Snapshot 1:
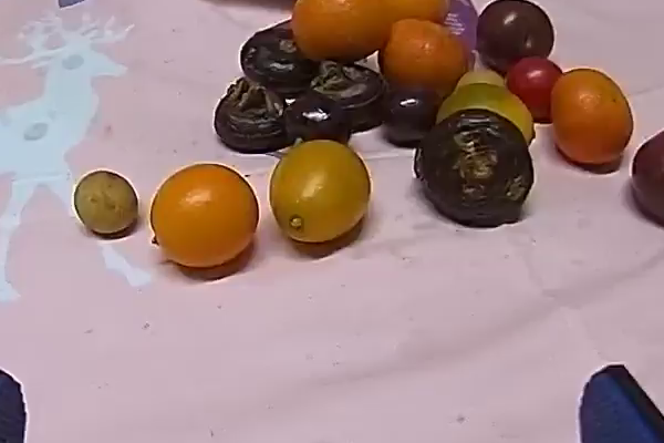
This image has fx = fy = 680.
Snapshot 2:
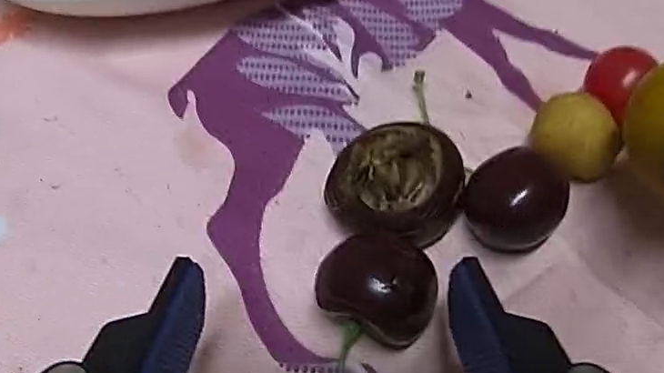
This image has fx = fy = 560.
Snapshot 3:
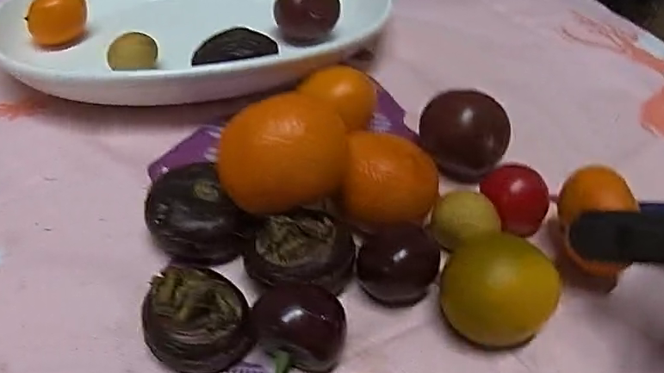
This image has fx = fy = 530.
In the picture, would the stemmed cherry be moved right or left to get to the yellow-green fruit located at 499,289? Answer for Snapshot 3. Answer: Right.
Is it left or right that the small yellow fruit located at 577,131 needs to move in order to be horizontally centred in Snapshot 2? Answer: Left.
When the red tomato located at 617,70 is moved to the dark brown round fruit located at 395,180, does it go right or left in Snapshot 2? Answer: Left.
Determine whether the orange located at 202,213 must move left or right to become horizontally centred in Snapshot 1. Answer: Right.
